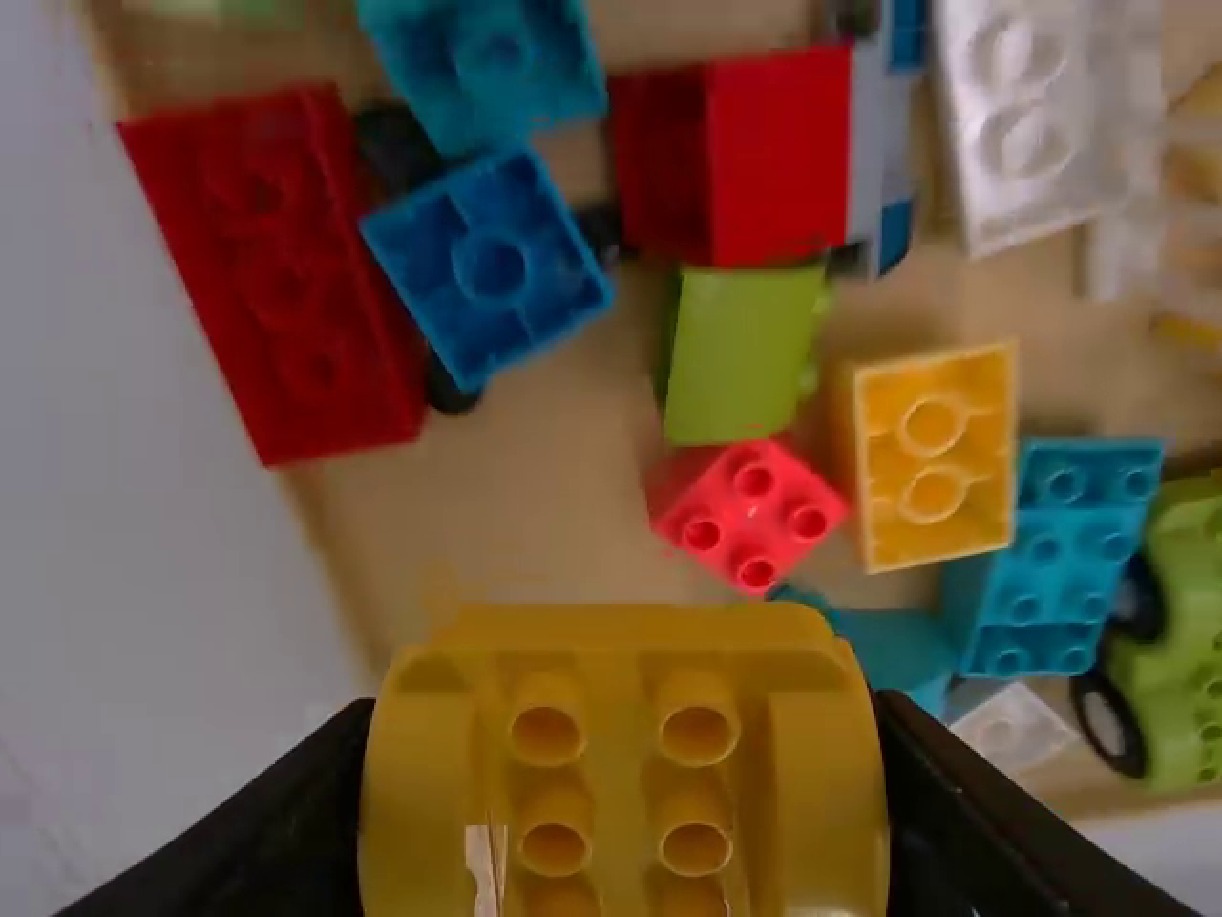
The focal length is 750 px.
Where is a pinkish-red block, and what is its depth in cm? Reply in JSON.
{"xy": [747, 514], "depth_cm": 16.2}
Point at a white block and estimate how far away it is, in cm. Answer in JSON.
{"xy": [1022, 115], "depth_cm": 13.6}
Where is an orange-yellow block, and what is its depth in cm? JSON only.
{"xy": [928, 459], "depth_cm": 16.0}
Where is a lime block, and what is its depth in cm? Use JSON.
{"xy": [736, 365], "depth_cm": 14.0}
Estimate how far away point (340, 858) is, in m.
0.077
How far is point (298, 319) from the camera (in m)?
0.137
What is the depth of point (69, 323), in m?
0.157
